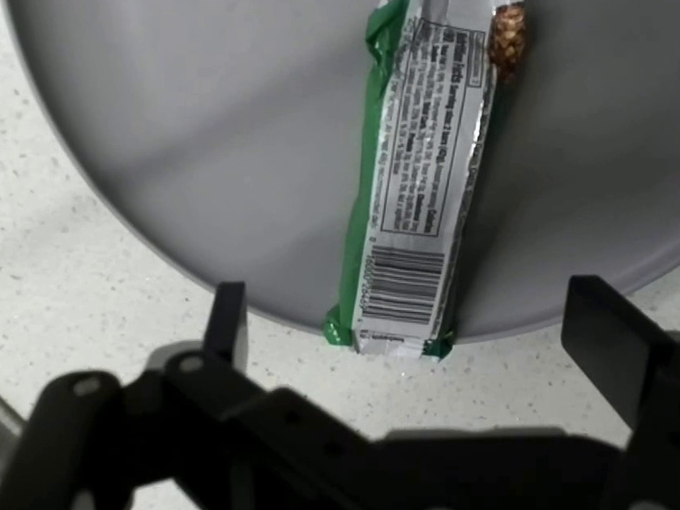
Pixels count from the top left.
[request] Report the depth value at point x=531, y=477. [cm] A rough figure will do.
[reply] about 9 cm
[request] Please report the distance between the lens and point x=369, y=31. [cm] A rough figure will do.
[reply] about 18 cm
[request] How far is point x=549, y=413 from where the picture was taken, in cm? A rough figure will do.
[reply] about 28 cm
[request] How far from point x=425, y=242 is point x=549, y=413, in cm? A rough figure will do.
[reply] about 13 cm
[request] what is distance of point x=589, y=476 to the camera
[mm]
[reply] about 89 mm
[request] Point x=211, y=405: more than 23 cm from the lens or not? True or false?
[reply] false
